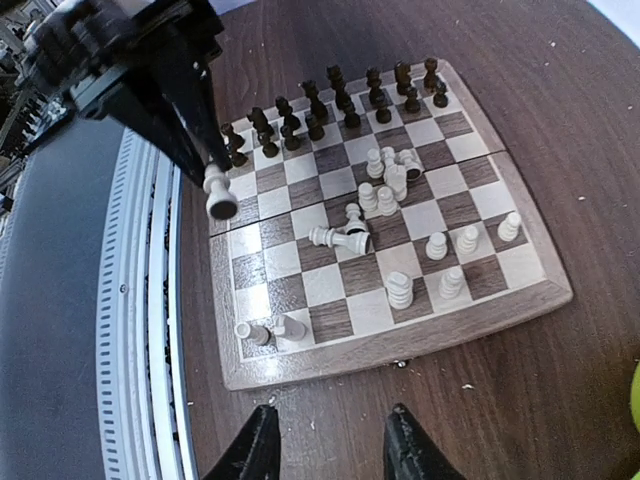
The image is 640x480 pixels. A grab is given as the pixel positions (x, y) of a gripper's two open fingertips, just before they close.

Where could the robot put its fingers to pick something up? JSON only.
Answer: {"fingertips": [[361, 96], [389, 95]]}

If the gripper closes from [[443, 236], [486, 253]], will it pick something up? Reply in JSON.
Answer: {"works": false, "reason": "blocked"}

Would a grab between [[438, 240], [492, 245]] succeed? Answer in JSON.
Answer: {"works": false, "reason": "blocked"}

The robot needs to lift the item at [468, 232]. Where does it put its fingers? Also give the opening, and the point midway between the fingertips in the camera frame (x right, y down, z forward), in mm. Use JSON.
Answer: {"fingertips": [[461, 224], [469, 265]], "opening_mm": 34, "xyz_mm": [107, 5, 244]}

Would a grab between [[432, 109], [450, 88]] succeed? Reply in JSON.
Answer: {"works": true}

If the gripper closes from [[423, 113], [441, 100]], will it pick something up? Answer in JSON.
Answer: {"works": false, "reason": "finger_hits_object"}

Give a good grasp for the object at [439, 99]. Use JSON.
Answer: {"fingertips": [[429, 105], [451, 91]]}

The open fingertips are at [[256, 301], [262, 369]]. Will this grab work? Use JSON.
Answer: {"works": true}

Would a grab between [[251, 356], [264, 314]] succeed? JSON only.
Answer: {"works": true}

